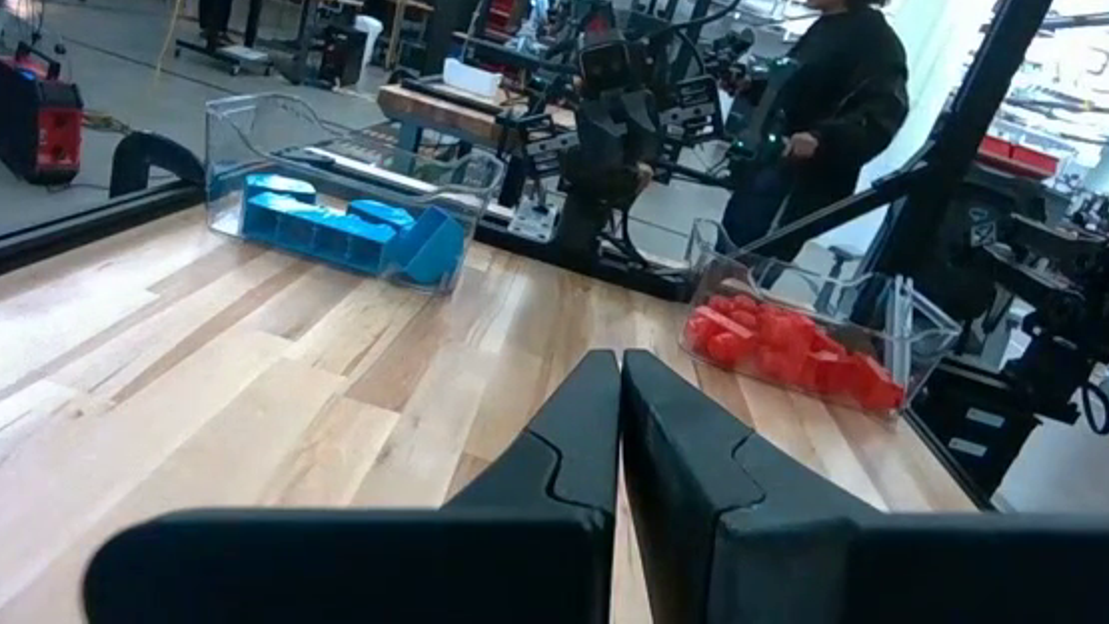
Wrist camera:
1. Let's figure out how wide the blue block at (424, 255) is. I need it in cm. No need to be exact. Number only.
7
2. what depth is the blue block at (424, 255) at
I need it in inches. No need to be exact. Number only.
23
